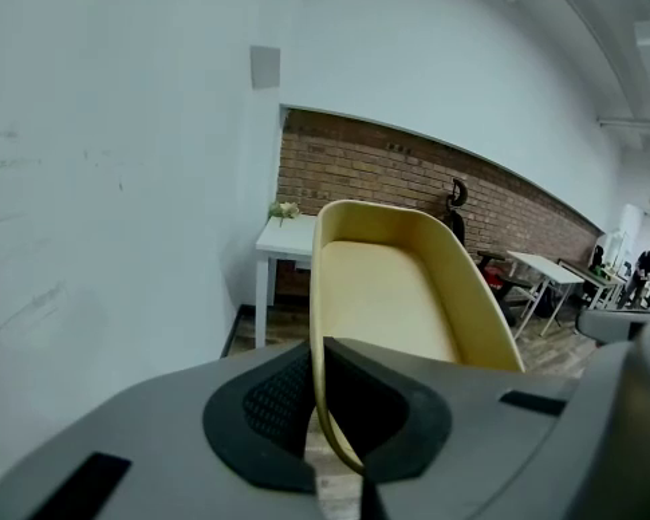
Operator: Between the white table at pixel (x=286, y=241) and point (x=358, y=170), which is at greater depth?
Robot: point (x=358, y=170)
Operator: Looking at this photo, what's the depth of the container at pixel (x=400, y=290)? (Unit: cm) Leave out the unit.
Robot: 16.7
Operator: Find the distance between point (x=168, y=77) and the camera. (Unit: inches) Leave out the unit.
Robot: 10.7
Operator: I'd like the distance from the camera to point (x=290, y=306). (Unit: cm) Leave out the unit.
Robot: 162.9
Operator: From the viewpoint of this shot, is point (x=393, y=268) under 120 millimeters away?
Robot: no
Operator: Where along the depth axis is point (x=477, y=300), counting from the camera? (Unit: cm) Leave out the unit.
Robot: 14.2
